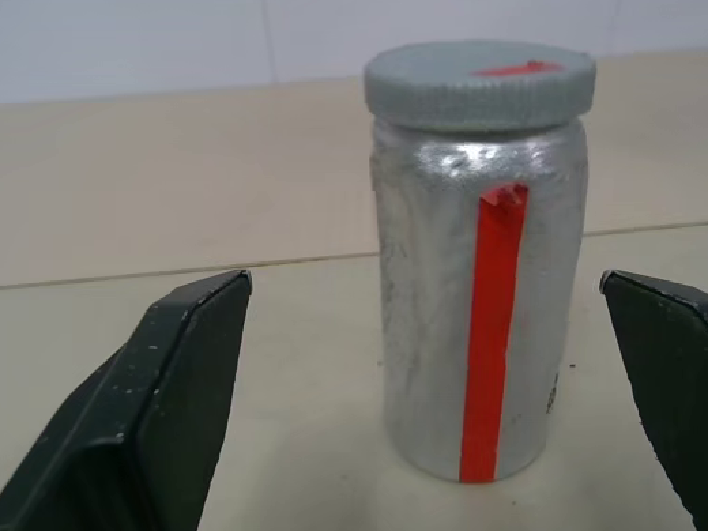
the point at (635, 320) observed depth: 0.090 m
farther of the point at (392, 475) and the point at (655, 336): The point at (392, 475)
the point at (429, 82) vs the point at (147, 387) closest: The point at (147, 387)
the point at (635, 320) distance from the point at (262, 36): 0.580 m
